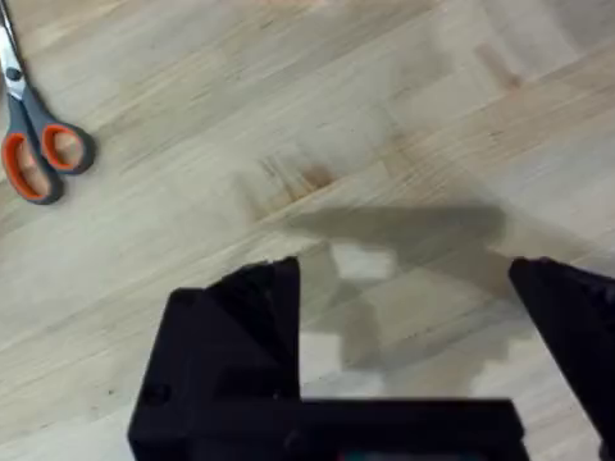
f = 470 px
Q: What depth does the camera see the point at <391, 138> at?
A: 37.9cm
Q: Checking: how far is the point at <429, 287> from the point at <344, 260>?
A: 7.1cm
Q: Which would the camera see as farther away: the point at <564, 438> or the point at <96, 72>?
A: The point at <96, 72>
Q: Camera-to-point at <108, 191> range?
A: 40.5cm
